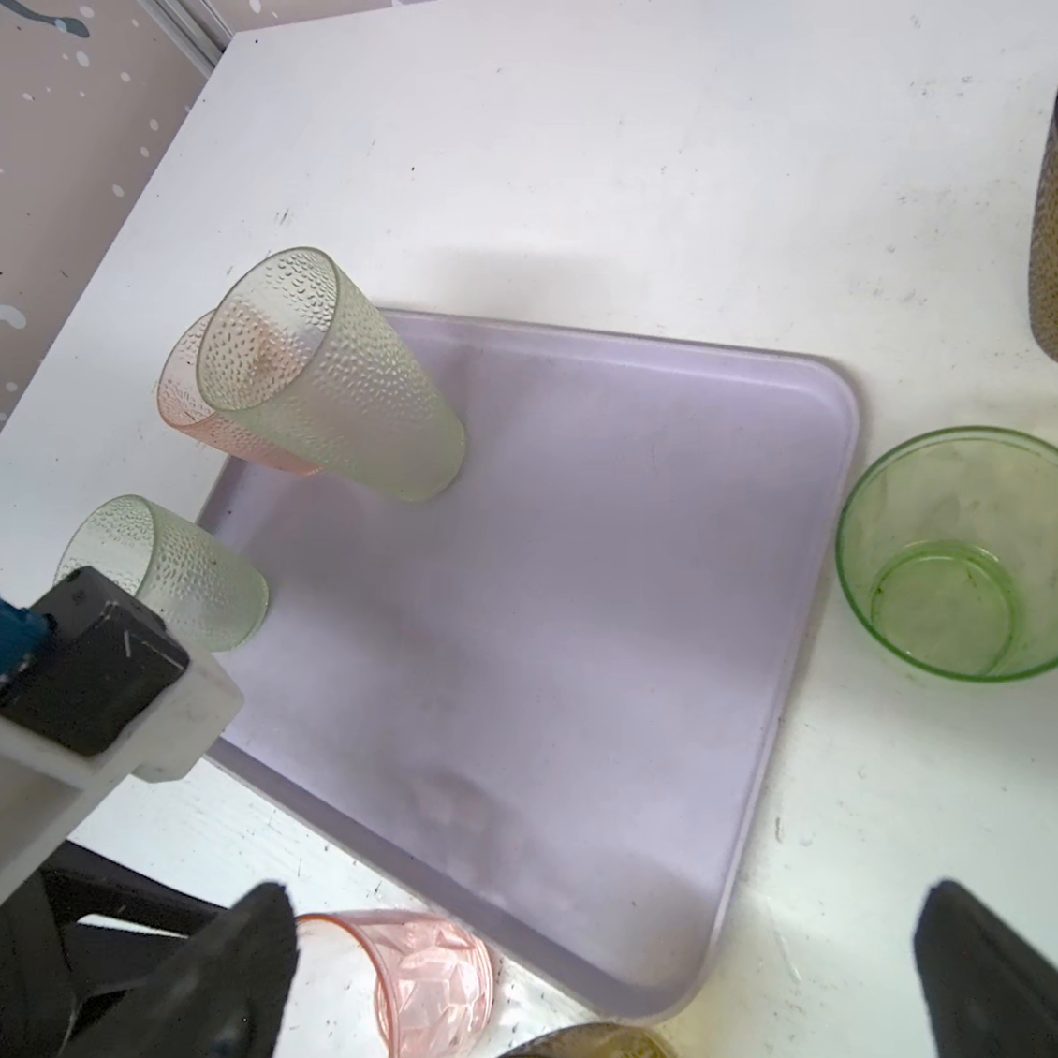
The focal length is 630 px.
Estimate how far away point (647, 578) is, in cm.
29.7
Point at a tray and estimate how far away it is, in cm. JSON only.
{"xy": [513, 668], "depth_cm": 30.7}
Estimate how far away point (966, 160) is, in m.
0.309
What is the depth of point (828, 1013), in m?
0.223
